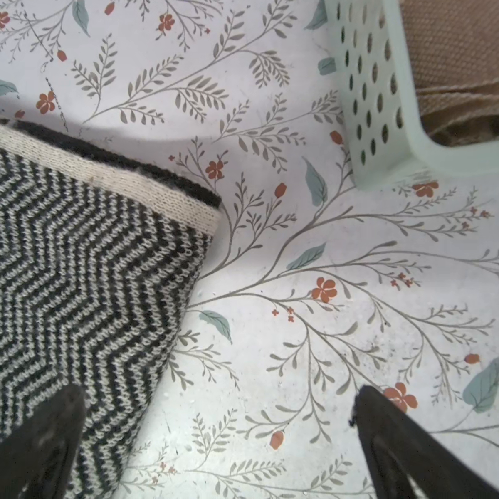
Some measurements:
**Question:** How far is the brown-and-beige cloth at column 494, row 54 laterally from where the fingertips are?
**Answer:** 11.0 cm right

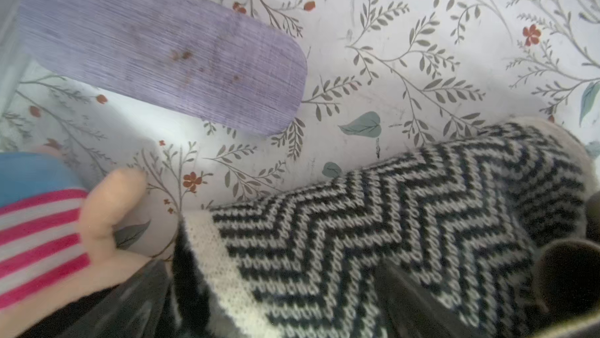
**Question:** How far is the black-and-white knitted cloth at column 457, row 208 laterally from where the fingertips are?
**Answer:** 8.9 cm right

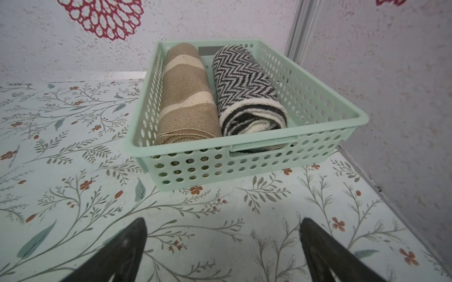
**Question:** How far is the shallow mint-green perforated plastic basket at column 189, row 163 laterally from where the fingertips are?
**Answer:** 3.8 cm left

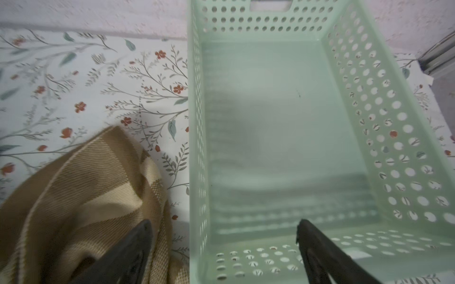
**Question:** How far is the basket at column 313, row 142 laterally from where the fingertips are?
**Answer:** 13.2 cm right

